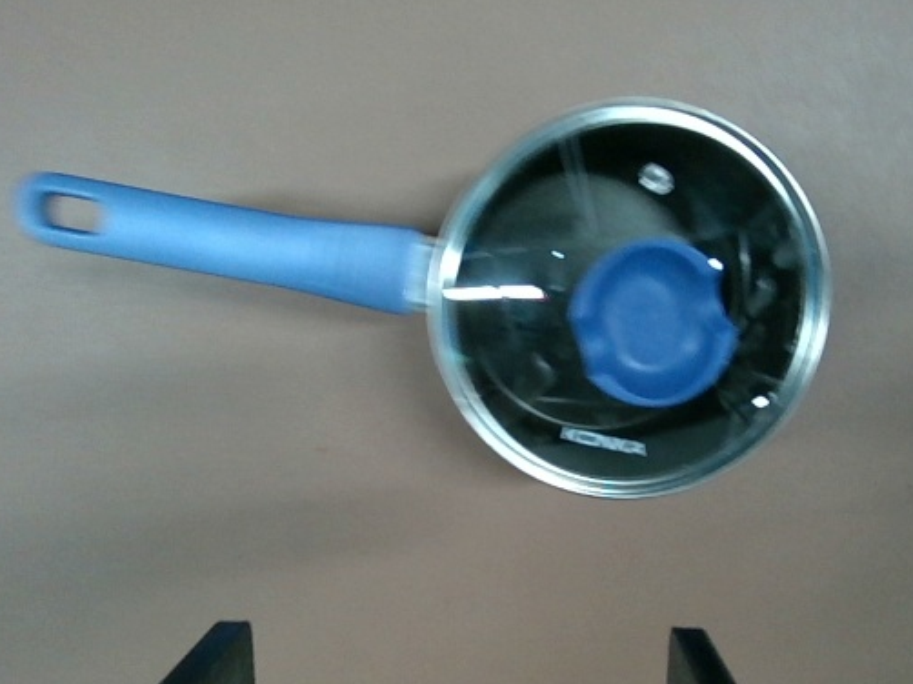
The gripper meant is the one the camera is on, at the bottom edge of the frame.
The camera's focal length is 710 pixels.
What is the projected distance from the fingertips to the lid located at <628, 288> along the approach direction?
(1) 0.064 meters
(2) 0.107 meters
2
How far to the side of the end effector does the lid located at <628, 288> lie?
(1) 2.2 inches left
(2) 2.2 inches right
2
